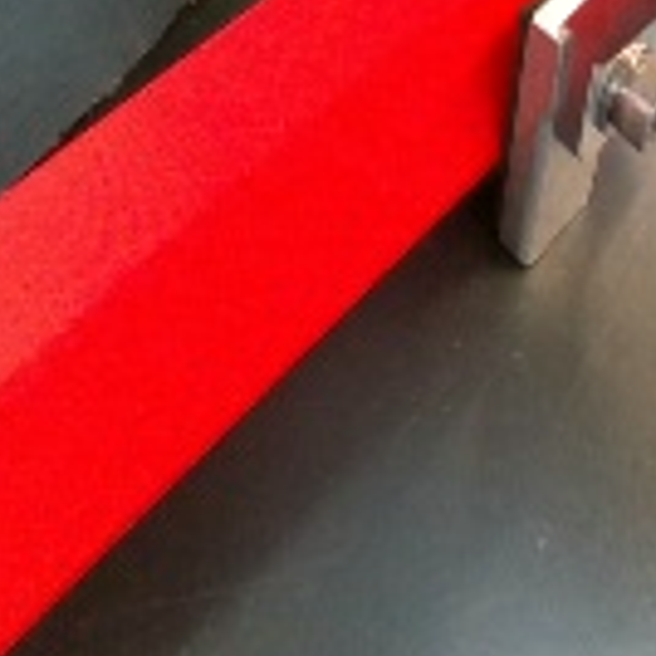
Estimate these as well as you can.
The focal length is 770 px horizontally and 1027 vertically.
[request] Give me the depth of point (x=648, y=7).
[A] 1.5 cm [B] 10.9 cm [C] 2.9 cm [D] 5.6 cm
[reply] B
[request] Compare the depth of point (x=178, y=26) and point (x=350, y=212); which is closer to the camera?
[A] point (x=350, y=212) [B] point (x=178, y=26)
[reply] A
[request] For this image, determine the depth of point (x=438, y=110).
[A] 23.2 cm [B] 5.6 cm [C] 11.4 cm
[reply] C
[request] Tell me the distance from the viewpoint to point (x=271, y=208).
[A] 17.3 cm [B] 10.1 cm [C] 3.5 cm [D] 5.9 cm
[reply] B
[request] need distance point (x=178, y=26) to point (x=575, y=119)
[A] 8.0 cm [B] 4.3 cm
[reply] A
[request] Find the distance between point (x=624, y=457) and the camera.
[A] 23.5 cm [B] 33.2 cm [C] 11.8 cm [D] 16.6 cm
[reply] C
